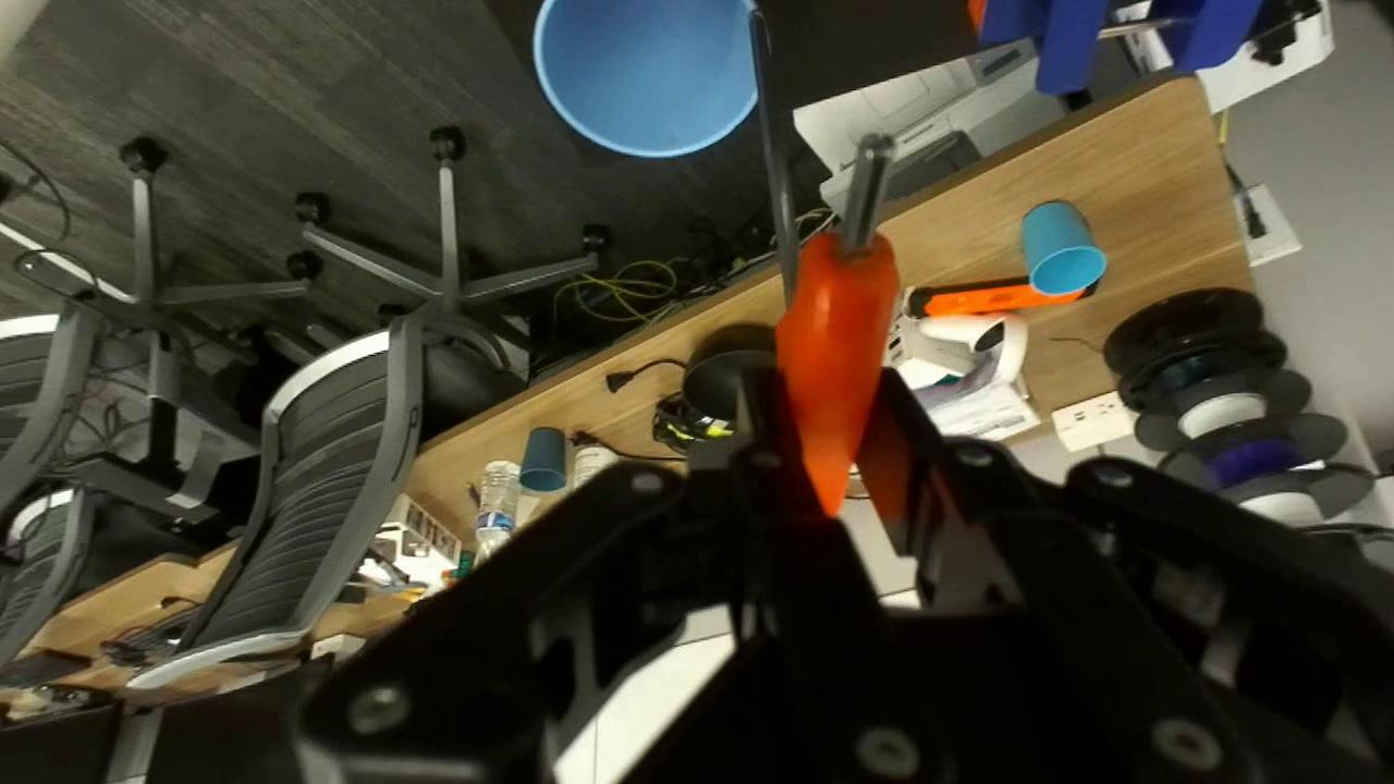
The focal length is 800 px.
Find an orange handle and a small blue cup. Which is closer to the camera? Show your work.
Orange handle: pixel (834, 325), depth: about 13.8 cm
Small blue cup: pixel (1067, 262), depth: about 85.1 cm
Comparison: 13.8 < 85.1
Closer: orange handle
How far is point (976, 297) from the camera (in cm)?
97.2
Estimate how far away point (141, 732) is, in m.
2.523
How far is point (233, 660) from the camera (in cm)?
115.2
